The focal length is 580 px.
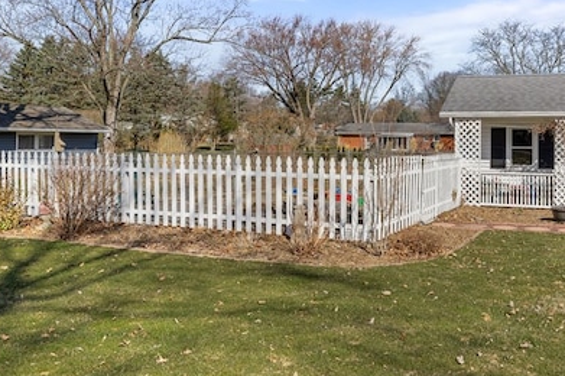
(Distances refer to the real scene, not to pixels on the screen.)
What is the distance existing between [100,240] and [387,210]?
4298mm

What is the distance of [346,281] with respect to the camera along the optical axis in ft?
21.4

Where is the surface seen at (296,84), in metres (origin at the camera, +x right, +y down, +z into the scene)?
(1.15, -8.21, 45.73)

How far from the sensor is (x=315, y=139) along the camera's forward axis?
39.1 m

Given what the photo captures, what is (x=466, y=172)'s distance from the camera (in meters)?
14.9

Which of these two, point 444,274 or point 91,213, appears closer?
point 444,274

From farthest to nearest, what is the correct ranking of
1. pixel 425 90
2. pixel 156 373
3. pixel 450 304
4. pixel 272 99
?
1. pixel 425 90
2. pixel 272 99
3. pixel 450 304
4. pixel 156 373

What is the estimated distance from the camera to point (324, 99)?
4909cm

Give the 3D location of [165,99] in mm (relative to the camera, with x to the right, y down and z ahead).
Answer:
(-7394, -5716, 37767)

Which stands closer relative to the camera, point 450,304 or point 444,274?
point 450,304

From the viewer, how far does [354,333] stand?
474 centimetres

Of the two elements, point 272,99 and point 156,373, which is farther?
point 272,99

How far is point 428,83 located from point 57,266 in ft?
209

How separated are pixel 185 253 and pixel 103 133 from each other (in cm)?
2397

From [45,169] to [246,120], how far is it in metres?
24.9

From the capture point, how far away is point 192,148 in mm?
30066

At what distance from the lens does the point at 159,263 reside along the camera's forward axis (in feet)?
24.6

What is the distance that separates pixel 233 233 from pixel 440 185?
4885mm

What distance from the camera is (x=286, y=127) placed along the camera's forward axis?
115 ft

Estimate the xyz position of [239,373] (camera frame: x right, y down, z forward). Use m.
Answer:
(-0.27, 1.22, 4.00)

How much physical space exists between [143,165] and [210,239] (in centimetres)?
198

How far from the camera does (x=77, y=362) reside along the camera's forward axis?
4303mm

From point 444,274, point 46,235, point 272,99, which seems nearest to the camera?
point 444,274
